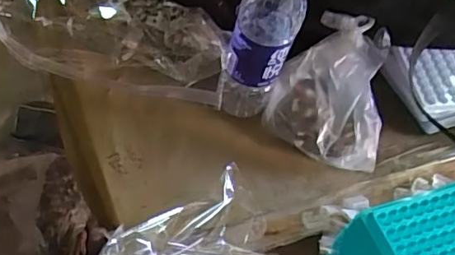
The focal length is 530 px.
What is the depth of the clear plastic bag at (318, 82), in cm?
62.1
